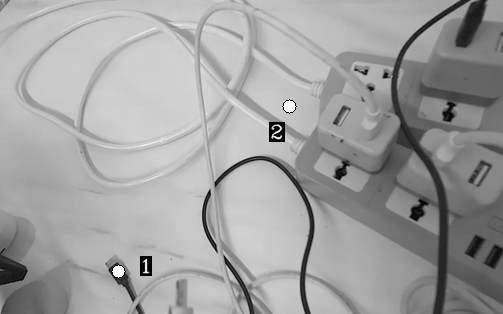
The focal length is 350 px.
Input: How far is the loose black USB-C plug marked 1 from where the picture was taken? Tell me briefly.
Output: From the lens, the loose black USB-C plug marked 1 is about 0.288 m away.
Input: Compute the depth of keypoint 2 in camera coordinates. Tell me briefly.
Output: Measured from the camera, keypoint 2 is 0.327 m away.
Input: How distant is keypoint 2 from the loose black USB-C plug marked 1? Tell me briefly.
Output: Between the loose black USB-C plug marked 1 and keypoint 2, the distance is 0.202 m.
